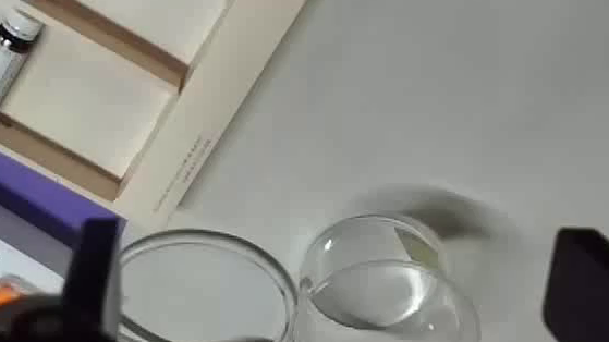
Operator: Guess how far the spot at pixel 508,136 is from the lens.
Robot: about 54.3cm
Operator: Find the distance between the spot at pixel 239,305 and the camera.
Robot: about 58.4cm
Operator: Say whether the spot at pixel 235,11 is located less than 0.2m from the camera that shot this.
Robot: no
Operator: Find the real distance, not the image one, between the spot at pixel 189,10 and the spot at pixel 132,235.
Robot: about 16.8cm
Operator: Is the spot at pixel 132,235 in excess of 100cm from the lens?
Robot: no
